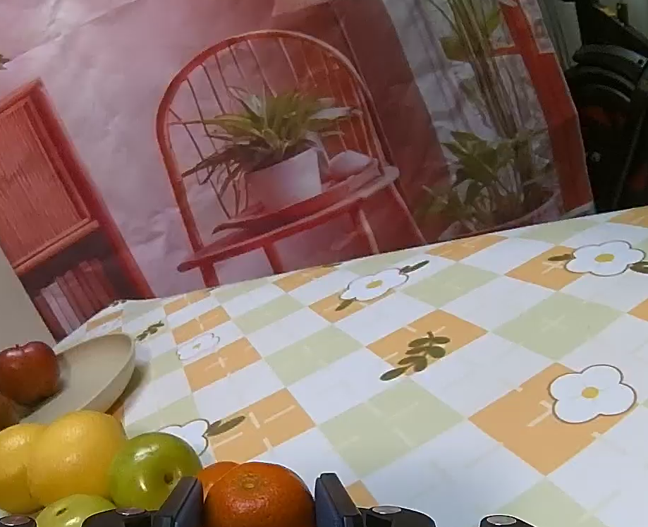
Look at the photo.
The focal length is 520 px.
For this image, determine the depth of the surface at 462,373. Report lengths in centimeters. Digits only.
25.9
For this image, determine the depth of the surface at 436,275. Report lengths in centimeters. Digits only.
39.1
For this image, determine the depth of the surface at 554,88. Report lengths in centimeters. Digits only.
110.3
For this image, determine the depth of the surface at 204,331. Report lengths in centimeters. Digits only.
46.4
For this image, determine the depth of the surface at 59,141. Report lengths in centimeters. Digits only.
83.1
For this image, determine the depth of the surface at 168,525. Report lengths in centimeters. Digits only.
9.7
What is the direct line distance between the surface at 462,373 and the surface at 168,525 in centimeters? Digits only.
19.2
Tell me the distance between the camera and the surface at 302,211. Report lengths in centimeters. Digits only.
99.7
